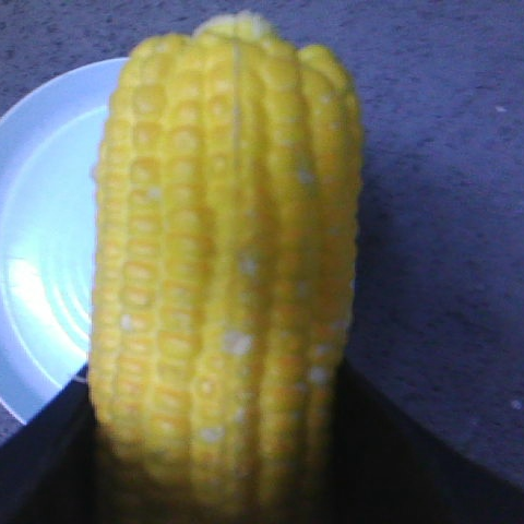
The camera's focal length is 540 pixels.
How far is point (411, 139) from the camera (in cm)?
25.7
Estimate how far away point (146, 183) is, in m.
0.086
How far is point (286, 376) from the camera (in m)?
0.084
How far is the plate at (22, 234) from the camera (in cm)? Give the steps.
Physical span ≈ 15.2 cm
Edge pixels: (3, 404), (45, 83)
Apparent span = √((45 - 3)² + (404 - 83)²) = 324 px
Distance = focal length × physical span / apparent span = 540 × 15.2 / 324 = 25.3 cm
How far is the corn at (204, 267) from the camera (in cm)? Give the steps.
Physical span ≈ 4.3 cm
Edge pixels: (96, 265), (354, 271)
Apparent span = √((354 - 96)² + (271 - 265)²) = 258 px
Distance = focal length × physical span / apparent span = 540 × 4.3 / 258 = 9.0 cm
